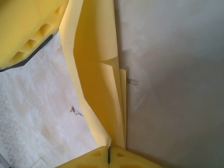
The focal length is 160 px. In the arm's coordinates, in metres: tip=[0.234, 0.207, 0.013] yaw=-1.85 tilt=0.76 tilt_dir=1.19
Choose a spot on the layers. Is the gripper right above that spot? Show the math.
Layers: at (101, 87)
Spot straight below the gripper: (115, 150)
Offset right in the image ≈ -0.005 m
Offset up in the image ≈ 0.042 m
Image right, in the arm's axes = (cos(yaw), sin(yaw)) = (cos(-1.85), sin(-1.85)) = (-0.276, -0.961)
Image up, in the arm's axes = (-sin(yaw), cos(yaw)) = (0.961, -0.276)
Move = offset right * image right + offset up * image up = -0.005 * (-0.276, -0.961) + 0.042 * (0.961, -0.276) = (0.042, -0.007) m
Target = tip + move = (0.234, 0.207) + (0.042, -0.007) = (0.276, 0.200) m
Length of the move = sqrt(0.042^2 + (-0.007)^2) = 0.043 m
Lined up (within 0.02 m)? 0.043 >= 0.02, so no
